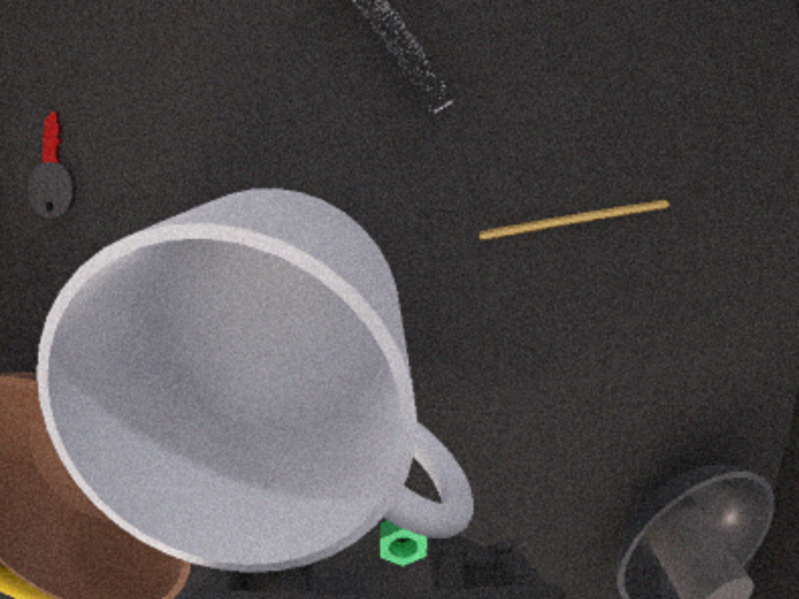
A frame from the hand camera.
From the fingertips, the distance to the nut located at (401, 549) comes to 6.1 cm.
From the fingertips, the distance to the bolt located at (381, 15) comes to 16.2 cm.
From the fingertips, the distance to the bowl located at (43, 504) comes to 16.1 cm.
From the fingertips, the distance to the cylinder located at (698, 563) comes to 13.3 cm.
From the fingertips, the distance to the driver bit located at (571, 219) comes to 12.4 cm.
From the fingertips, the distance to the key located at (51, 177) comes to 16.8 cm.
